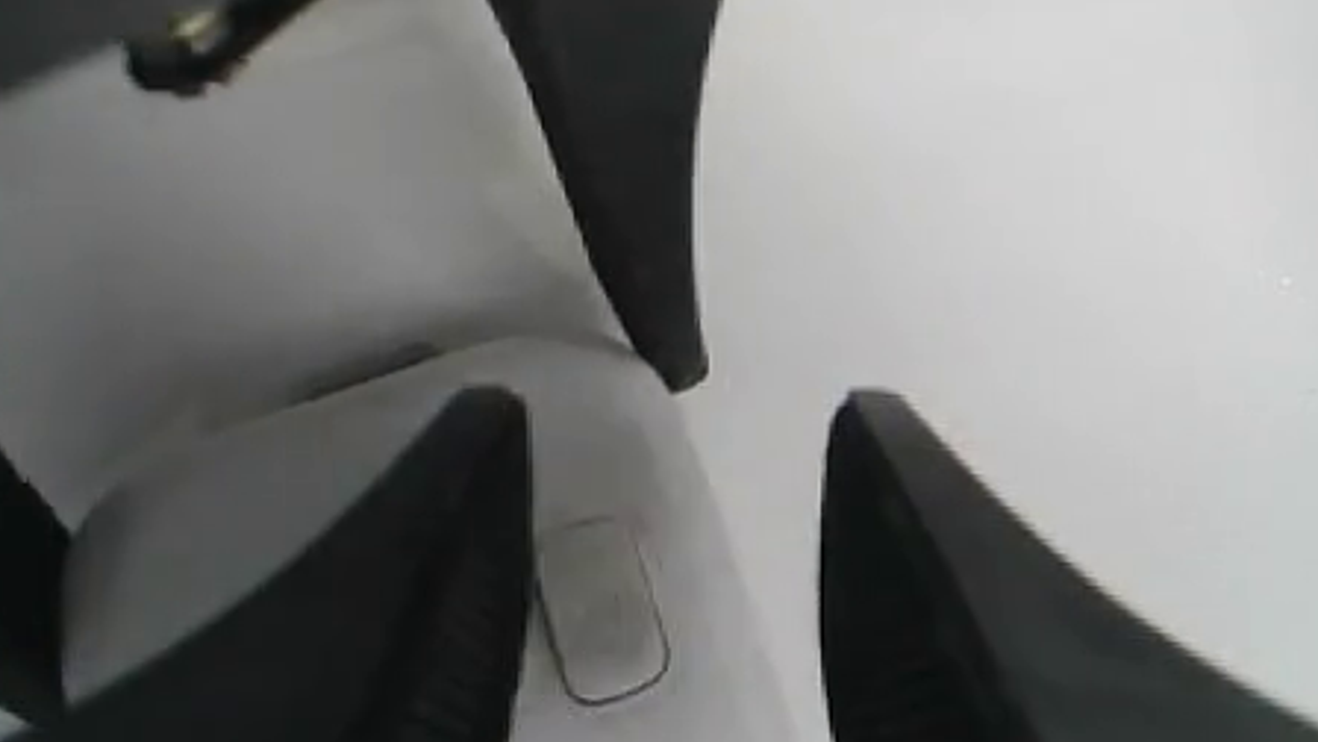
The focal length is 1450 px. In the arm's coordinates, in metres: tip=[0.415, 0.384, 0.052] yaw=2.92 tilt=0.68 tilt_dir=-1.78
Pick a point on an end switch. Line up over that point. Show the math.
End switch: pixel (604, 608)
Spot straight below the gripper: (668, 585)
Error right in the image ≈ -0.007 m
Error up in the image ≈ -0.003 m
Image right, in the arm's axes = (cos(yaw), sin(yaw)) = (cos(2.92), sin(2.92)) = (-0.976, 0.220)
Image up, in the arm's axes = (-sin(yaw), cos(yaw)) = (-0.220, -0.976)
Move = error right · image right + error up · image up = -0.007 · (-0.976, 0.220) + (-0.003) · (-0.220, -0.976) = (0.007, 0.001) m
New position = tip + move = (0.415, 0.384) + (0.007, 0.001) = (0.422, 0.385) m
Distance to move = √(0.007² + 0.001²) = 0.007 m
Lined up already (within 0.02 m)? 0.007 < 0.02, so yes
